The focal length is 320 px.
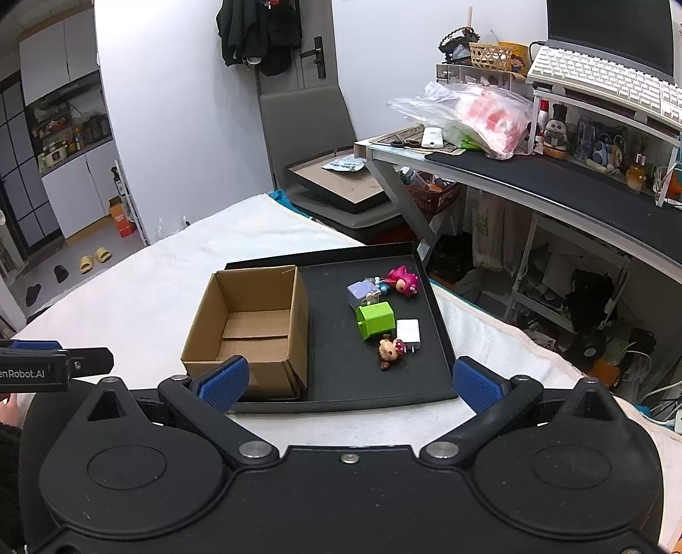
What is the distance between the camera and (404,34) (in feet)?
2.621

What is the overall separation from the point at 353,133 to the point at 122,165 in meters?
1.203

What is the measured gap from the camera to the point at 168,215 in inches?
61.02

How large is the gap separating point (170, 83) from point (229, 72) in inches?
13.41

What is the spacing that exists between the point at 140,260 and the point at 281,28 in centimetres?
116.0

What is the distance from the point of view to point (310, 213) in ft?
3.040

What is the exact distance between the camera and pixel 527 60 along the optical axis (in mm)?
546

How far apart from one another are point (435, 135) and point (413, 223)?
0.293 metres

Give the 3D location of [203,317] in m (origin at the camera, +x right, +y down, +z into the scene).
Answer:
(-0.219, 0.054, 0.441)

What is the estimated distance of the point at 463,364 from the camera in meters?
0.114

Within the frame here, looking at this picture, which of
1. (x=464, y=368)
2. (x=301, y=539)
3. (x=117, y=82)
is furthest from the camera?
(x=117, y=82)

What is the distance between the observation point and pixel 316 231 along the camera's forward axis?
29.76 inches

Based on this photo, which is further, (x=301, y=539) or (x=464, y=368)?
(x=464, y=368)

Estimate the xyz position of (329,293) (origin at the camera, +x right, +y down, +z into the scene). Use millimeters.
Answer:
(-37, 21, 577)

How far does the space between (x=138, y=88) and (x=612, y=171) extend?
1.898 m

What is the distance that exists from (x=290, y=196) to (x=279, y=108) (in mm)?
329

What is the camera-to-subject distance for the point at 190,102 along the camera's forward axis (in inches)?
53.08

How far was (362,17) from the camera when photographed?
0.859 metres

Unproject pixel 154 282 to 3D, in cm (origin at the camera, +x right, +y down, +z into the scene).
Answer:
(-47.1, 0.1, 66.2)

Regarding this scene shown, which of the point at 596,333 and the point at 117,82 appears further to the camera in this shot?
the point at 117,82

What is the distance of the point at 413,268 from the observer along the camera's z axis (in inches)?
24.02

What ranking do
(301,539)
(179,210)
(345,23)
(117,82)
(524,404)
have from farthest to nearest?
(179,210), (117,82), (345,23), (524,404), (301,539)

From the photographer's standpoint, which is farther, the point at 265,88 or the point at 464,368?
the point at 265,88
